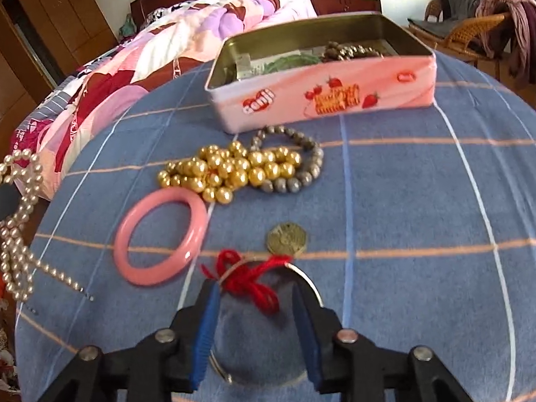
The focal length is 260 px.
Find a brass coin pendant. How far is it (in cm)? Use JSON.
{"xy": [285, 238], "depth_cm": 14.6}
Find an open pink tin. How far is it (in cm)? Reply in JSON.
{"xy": [327, 98], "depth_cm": 18.4}
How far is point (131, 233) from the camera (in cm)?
18.8
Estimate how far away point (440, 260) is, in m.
0.109
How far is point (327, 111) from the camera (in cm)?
19.4
